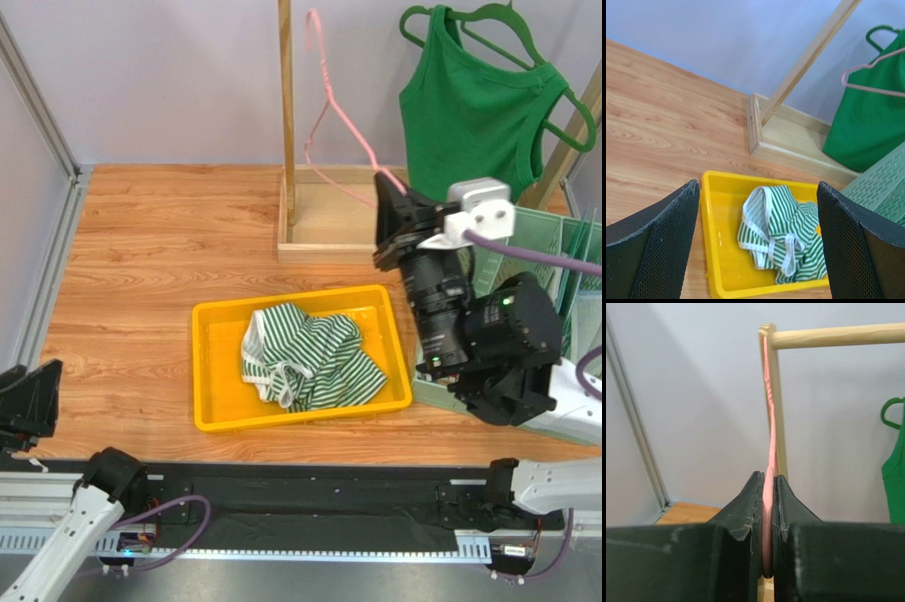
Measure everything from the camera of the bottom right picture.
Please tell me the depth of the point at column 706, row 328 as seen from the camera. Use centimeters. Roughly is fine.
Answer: I'd say 70 cm.
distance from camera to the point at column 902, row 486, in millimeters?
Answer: Roughly 561 mm from the viewpoint.
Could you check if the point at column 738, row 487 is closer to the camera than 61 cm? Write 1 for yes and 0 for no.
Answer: 0
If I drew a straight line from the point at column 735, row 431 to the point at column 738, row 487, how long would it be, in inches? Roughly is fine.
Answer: They're about 8 in apart.
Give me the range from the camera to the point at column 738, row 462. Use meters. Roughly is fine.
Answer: The camera is 0.86 m from the point at column 738, row 462.
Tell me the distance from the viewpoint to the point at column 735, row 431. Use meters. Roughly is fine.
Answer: 0.82 m, roughly.
